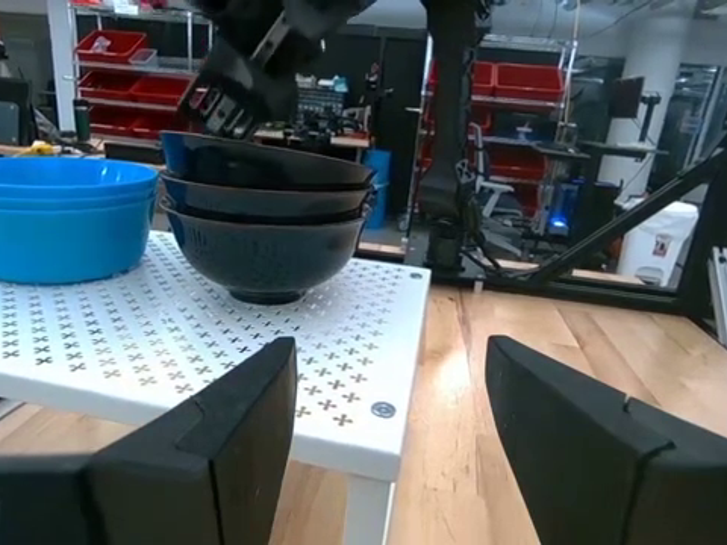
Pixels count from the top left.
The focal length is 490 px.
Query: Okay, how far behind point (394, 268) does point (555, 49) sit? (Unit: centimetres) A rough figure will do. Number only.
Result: 429
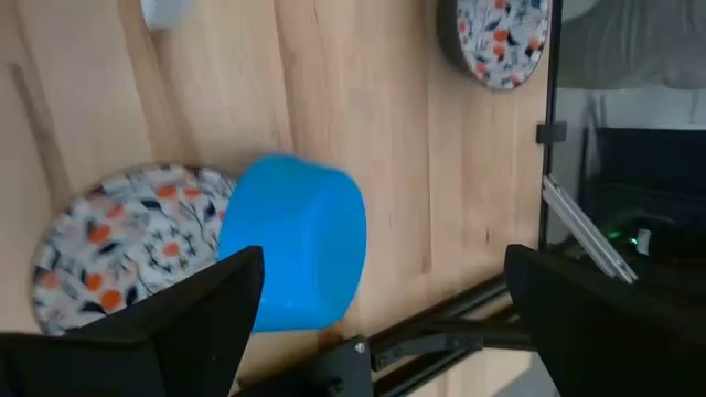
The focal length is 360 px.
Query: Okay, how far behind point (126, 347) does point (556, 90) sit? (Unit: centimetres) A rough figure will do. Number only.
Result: 39
